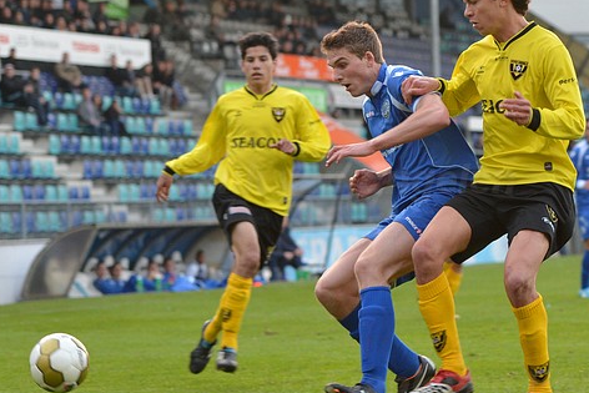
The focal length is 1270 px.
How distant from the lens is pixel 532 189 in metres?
5.94

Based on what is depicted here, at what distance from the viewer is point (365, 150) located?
588 cm

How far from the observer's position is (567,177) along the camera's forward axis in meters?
6.03

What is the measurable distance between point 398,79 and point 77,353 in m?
2.23

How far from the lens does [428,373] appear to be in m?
6.65

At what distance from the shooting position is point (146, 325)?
523 inches

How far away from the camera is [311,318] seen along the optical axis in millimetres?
13244

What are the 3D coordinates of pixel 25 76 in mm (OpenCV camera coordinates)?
(-5220, -2327, 24734)

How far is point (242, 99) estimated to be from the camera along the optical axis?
9305 millimetres

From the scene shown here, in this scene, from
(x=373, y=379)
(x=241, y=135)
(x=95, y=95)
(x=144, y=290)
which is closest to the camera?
(x=373, y=379)

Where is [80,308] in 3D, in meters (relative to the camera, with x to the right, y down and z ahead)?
(-2.69, 1.41, 16.06)

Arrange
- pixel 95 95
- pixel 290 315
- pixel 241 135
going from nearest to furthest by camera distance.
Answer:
pixel 241 135 < pixel 290 315 < pixel 95 95

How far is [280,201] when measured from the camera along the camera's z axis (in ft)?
30.2

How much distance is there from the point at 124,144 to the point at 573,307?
503 inches

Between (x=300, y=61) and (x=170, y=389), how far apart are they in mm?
23255

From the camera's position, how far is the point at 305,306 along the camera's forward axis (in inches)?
596

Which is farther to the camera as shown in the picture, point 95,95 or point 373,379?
point 95,95

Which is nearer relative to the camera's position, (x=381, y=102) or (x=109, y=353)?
(x=381, y=102)

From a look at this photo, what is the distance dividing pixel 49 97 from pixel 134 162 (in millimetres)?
2016

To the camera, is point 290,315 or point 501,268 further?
point 501,268

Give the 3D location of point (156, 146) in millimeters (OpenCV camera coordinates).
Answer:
(-2734, -990, 25235)

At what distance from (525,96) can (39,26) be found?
20.8 m

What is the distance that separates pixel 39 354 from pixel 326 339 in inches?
173
